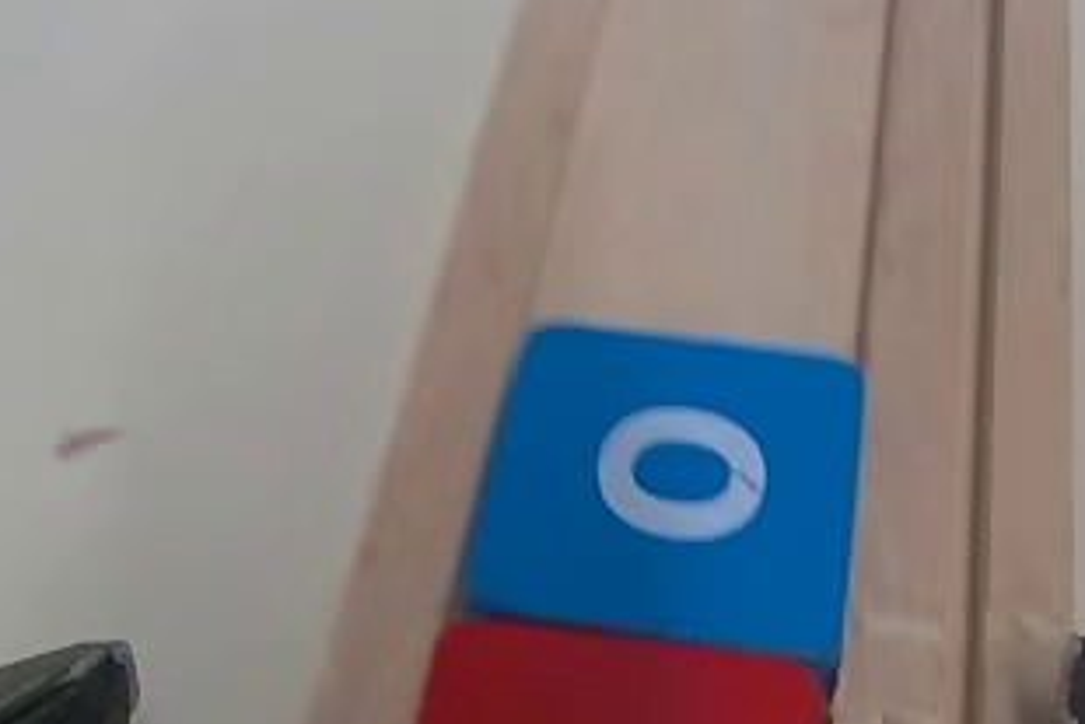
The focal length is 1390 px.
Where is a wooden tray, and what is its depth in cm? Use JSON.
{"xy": [918, 417], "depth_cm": 12.6}
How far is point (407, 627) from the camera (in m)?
0.116
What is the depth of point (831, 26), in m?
0.157
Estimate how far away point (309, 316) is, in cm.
14.2
